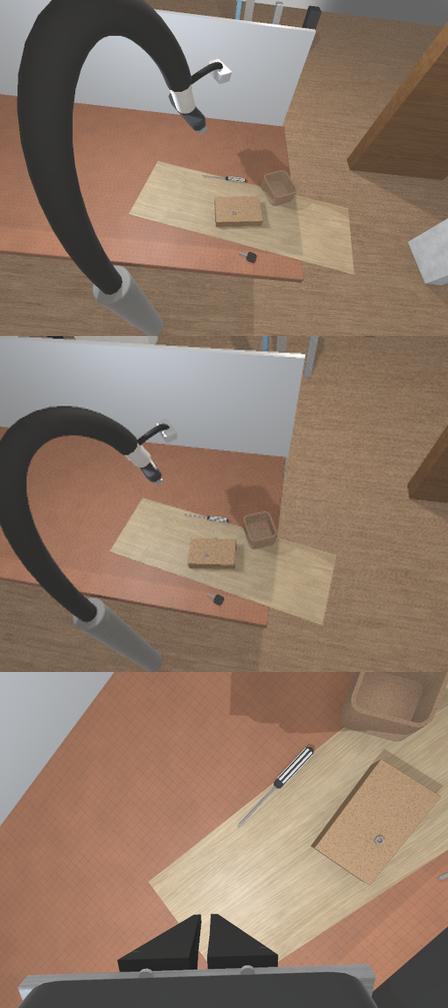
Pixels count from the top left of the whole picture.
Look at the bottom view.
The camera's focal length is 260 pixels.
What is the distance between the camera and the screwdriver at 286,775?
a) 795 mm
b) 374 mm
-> b)
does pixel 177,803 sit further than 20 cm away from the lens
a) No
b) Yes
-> b)
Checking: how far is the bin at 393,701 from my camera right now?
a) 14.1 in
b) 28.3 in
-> a)
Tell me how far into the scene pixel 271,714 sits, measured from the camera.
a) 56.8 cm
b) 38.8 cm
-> b)
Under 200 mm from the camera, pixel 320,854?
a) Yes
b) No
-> b)
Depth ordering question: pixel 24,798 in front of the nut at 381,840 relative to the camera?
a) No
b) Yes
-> a)
